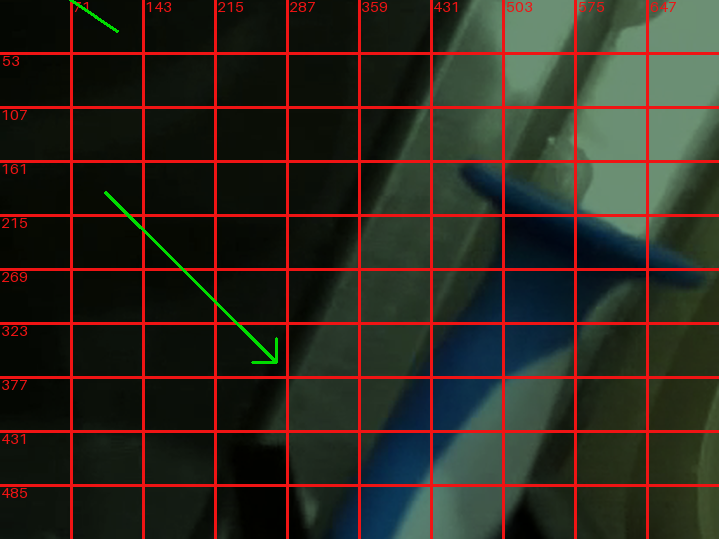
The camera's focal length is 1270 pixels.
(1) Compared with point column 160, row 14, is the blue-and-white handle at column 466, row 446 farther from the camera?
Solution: no
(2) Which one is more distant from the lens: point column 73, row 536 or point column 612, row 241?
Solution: point column 73, row 536
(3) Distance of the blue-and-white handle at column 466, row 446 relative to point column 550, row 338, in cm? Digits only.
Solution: 1.6
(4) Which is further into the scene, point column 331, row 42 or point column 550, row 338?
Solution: point column 331, row 42
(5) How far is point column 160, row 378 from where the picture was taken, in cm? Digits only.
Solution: 20.9
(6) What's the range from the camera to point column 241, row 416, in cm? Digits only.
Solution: 20.7
